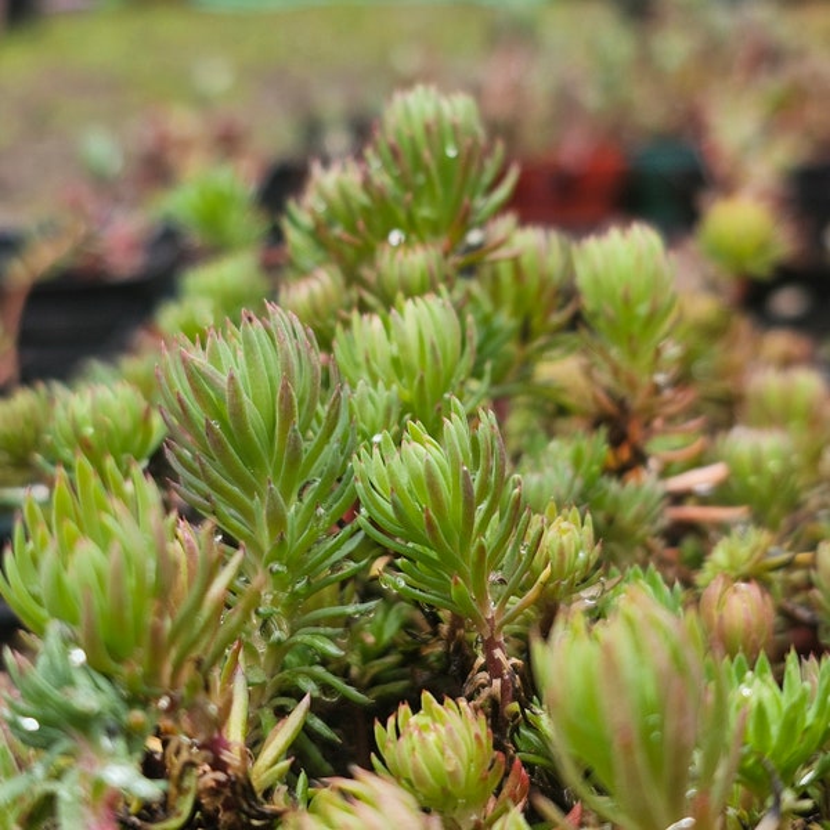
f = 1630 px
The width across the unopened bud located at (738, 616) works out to 1.1 cm.
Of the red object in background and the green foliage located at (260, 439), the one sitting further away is the red object in background.
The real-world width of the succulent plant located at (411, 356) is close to 2.2 cm.
